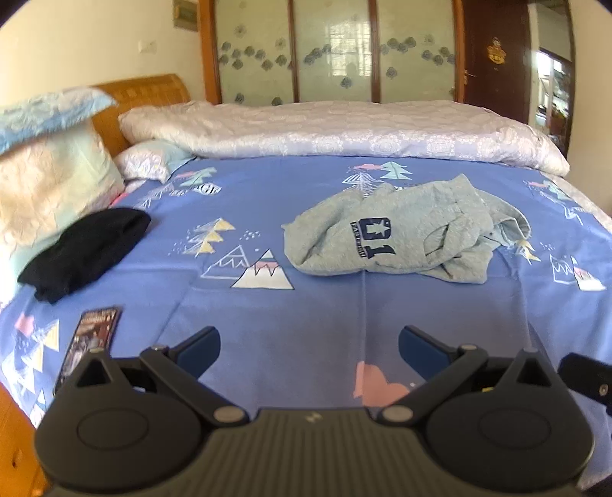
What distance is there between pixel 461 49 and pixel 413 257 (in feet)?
7.203

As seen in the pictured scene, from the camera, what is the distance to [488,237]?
393 mm

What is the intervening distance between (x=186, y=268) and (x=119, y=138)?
3.405 ft

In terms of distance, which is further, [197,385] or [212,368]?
[212,368]

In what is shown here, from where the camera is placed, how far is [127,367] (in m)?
0.078

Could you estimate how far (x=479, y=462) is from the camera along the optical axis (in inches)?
1.54

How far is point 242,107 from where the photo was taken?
1.455m

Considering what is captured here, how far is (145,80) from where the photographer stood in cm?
114.8

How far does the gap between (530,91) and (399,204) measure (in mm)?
2847

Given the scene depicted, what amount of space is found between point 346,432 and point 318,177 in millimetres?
721

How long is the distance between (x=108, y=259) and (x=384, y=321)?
1.579ft

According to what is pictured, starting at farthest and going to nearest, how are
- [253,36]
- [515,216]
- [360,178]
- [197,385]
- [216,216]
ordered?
1. [253,36]
2. [360,178]
3. [216,216]
4. [515,216]
5. [197,385]

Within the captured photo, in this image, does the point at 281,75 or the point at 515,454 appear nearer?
the point at 515,454

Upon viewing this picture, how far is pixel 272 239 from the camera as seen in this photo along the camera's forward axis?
1.578 feet

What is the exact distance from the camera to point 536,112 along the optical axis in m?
1.907

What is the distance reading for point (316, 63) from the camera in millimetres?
1778

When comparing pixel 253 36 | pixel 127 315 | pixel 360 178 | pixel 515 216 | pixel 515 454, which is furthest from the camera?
pixel 253 36

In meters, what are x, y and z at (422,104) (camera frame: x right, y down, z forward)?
(0.568, -0.827, 1.249)

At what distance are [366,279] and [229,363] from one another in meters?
0.206

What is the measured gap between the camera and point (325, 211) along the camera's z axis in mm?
432

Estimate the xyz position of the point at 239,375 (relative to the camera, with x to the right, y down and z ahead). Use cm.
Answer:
(-7.4, 11.2, 26.4)

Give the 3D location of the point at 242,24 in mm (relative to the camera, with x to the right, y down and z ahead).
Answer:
(-558, -1878, 1601)

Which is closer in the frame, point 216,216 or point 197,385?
point 197,385
